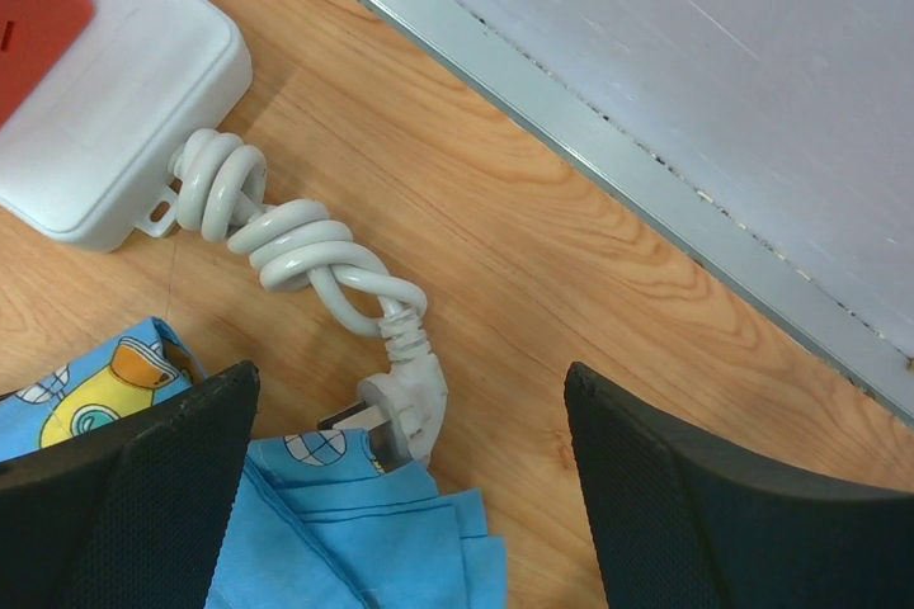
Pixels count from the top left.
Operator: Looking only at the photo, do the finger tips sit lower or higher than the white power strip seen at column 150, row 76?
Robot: lower
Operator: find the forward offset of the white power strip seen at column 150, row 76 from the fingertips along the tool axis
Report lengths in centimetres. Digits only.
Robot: 6.1
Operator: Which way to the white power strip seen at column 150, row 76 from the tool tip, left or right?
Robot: left
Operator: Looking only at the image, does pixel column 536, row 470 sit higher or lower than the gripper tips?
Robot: lower
